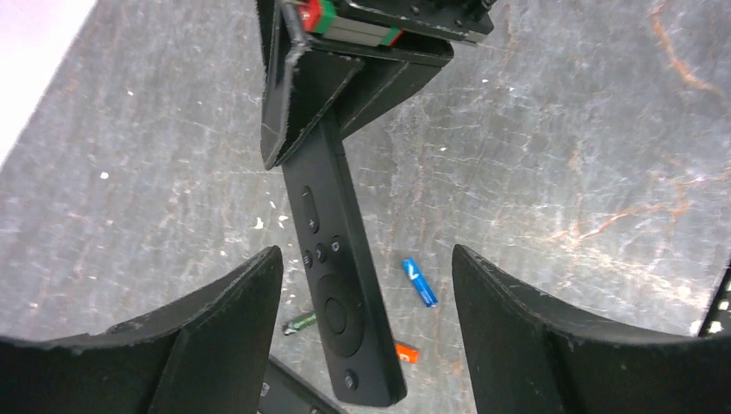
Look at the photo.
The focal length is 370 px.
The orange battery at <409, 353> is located 180 millimeters from the end effector's fingertips.
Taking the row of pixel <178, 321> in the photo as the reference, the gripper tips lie above it.
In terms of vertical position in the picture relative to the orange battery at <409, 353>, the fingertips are further up.
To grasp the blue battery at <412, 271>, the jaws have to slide right.
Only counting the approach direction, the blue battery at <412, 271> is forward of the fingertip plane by 74 millimeters.
